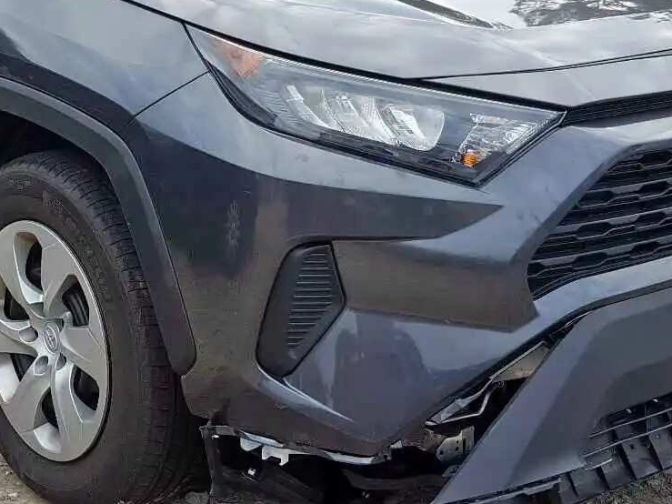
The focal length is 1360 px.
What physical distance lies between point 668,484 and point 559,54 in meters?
1.26

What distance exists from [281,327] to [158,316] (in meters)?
0.28

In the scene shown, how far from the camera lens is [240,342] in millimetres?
2495

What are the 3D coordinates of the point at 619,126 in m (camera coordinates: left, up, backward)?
(-0.51, 0.23, -2.49)

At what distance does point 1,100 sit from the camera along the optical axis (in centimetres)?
284

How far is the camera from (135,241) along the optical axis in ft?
8.56

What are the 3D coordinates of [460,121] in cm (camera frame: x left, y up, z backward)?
(-22, 23, -241)

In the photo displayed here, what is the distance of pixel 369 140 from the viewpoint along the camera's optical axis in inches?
94.7

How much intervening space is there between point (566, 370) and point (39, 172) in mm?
1136

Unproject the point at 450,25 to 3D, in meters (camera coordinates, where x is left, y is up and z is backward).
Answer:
(-0.21, 0.43, -2.57)

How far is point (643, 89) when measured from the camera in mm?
2520

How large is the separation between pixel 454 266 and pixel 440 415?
0.90 feet

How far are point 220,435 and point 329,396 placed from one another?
309mm

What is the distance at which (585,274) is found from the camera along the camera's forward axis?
2.51 m

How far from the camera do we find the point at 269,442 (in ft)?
8.47

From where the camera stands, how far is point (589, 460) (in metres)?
2.57

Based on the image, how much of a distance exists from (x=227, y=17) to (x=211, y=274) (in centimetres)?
48

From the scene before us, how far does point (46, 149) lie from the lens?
2915 millimetres

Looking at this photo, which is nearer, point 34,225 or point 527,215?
point 527,215
